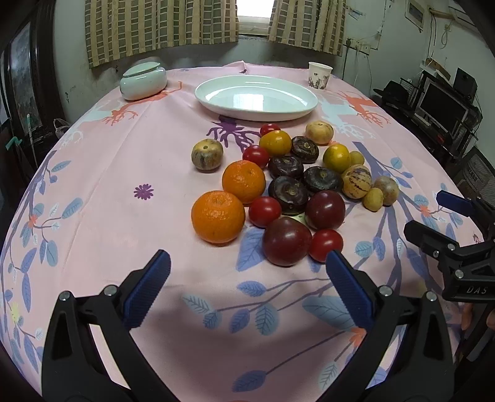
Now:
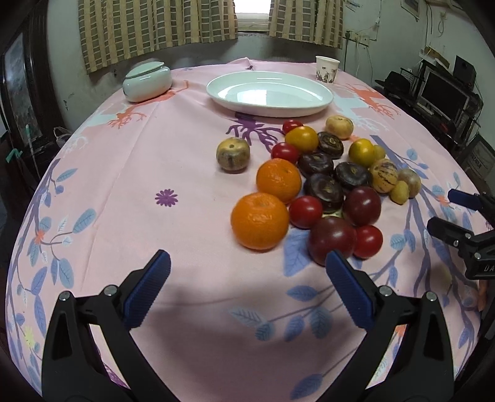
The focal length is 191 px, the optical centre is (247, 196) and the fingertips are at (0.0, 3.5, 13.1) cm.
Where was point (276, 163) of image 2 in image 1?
[240, 164]
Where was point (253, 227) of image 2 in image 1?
[206, 221]
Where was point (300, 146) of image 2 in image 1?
[272, 149]
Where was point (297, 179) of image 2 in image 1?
[260, 180]
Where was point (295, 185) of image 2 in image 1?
[257, 186]
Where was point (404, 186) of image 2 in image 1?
[378, 192]
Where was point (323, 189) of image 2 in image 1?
[286, 191]
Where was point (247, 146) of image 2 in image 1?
[220, 148]
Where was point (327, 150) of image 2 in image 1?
[300, 154]
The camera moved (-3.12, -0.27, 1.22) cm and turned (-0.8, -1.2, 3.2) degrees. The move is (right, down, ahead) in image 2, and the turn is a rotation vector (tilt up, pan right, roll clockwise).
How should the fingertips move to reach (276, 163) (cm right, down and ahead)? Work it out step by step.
Match in image 1: (240, 164)
Lens distortion: small
Without the rotation = (240, 164) rotated by (0.8, 1.2, -3.2) degrees = (242, 162)
Parallax in x = 242 - 276 = -34 px
Pixels from centre = 242 - 247 = -5 px
Depth = (focal length × move right - pixels from centre × move ahead) / parallax = (191 × (-3.12) - (-5) × 1.22) / (-34) = (-595.92 - (-6.1)) / (-34) = -589.82 / (-34) = 17.3 cm
Right of the camera = (x - centre x) × depth / focal length = (276 - 247) × 17.3 / 191 = 2.6 cm
Down from the camera = (y - centre y) × depth / focal length = (163 - 196) × 17.3 / 191 = -3.0 cm
Offset = (right, down, depth) - fingertips = (2.6, -3.0, 17.3) - (0.0, 3.5, 13.1) = (2.6, -6.5, 4.2) cm
Would the fingertips close on that exact spot? no
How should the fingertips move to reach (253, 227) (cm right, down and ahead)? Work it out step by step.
Match in image 1: (206, 221)
Lens distortion: small
Without the rotation = (206, 221) rotated by (0.8, 1.2, -3.2) degrees = (212, 220)
Parallax in x = 212 - 253 = -41 px
Pixels from centre = 212 - 247 = -35 px
Depth = (focal length × move right - pixels from centre × move ahead) / parallax = (191 × (-3.12) - (-35) × 1.22) / (-41) = (-595.92 - (-42.7)) / (-41) = -553.22 / (-41) = 13.5 cm
Right of the camera = (x - centre x) × depth / focal length = (253 - 247) × 13.5 / 191 = 0.4 cm
Down from the camera = (y - centre y) × depth / focal length = (227 - 196) × 13.5 / 191 = 2.2 cm
Offset = (right, down, depth) - fingertips = (0.4, 2.2, 13.5) - (0.0, 3.5, 13.1) = (0.4, -1.3, 0.4) cm
Would the fingertips close on that exact spot? maybe
